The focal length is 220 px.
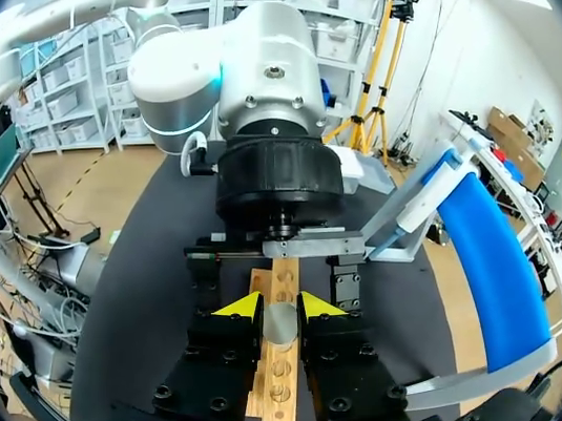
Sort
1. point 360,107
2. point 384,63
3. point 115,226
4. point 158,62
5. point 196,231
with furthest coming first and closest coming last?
point 384,63 → point 360,107 → point 115,226 → point 196,231 → point 158,62

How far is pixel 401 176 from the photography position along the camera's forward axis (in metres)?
2.089

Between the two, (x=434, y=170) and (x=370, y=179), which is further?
(x=370, y=179)

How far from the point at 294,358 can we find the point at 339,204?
0.638 ft

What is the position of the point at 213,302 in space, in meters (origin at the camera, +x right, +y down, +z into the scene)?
(-0.049, 0.066, 0.145)

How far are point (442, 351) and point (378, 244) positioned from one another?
10.86 inches

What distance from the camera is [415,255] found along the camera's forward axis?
1.394 feet

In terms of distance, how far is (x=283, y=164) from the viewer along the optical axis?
91mm

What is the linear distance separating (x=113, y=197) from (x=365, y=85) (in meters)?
2.167

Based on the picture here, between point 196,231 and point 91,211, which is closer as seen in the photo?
point 196,231

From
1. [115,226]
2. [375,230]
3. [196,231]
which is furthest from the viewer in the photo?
[115,226]

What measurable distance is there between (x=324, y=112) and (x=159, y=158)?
2112mm

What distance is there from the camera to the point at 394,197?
31.0 centimetres

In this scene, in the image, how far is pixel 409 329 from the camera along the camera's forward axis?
0.307m

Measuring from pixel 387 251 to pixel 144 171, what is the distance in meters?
1.993

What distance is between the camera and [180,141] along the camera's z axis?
0.257 meters

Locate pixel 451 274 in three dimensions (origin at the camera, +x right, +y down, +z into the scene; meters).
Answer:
(1.308, 0.487, 1.280)

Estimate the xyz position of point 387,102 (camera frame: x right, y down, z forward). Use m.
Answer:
(1.146, -1.176, 1.999)

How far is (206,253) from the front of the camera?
151mm

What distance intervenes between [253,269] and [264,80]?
0.963 feet

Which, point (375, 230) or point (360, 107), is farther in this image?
point (360, 107)

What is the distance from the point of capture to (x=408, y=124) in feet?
7.031

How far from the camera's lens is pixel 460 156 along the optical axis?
0.175 meters
